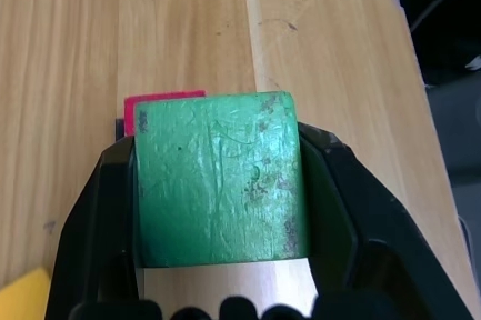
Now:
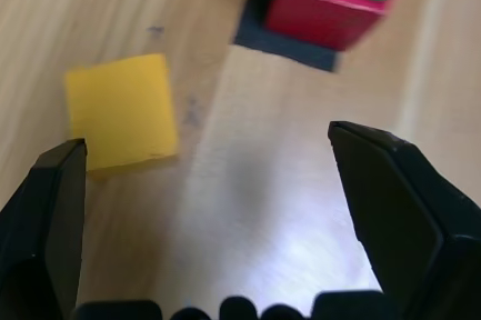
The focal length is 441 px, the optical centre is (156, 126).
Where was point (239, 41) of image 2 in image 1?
hidden
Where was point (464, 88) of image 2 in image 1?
hidden
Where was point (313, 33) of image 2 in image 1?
hidden
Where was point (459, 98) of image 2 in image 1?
hidden
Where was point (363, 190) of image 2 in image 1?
on the gripper
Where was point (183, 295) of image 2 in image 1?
out of view
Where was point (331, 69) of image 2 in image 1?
hidden
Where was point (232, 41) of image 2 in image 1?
hidden
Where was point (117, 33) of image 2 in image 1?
[18, 240]
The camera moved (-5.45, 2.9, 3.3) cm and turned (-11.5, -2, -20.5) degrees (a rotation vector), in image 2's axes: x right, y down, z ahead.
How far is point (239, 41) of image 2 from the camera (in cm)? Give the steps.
In image 1: hidden, so can't triangulate
Depth ≈ 20.2 cm
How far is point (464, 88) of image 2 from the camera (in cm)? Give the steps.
In image 1: hidden, so can't triangulate
Depth ≈ 19.3 cm
